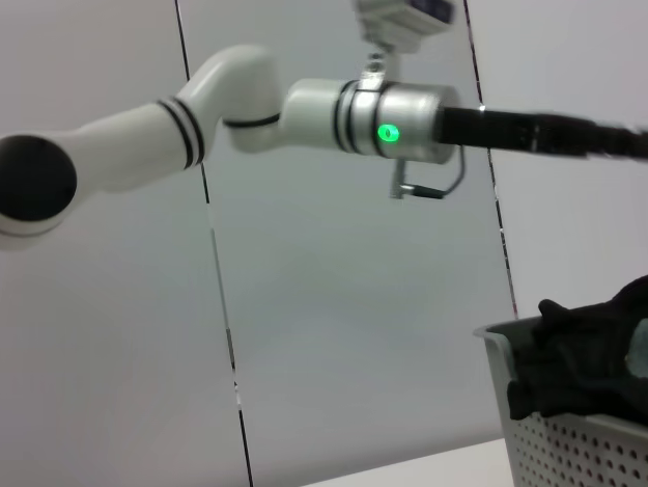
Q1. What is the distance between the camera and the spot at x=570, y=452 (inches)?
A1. 15.0

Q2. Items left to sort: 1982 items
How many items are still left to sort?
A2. 1982 items

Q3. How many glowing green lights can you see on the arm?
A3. One green light.

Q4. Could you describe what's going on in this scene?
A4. A white robot arm with black bands stretches across the view in front of a pale wall with dark vertical seams. At the lower right, a light grey container with small holes in its side holds some dark, crumpled material.

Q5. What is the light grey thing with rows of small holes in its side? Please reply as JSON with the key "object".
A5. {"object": "basket"}

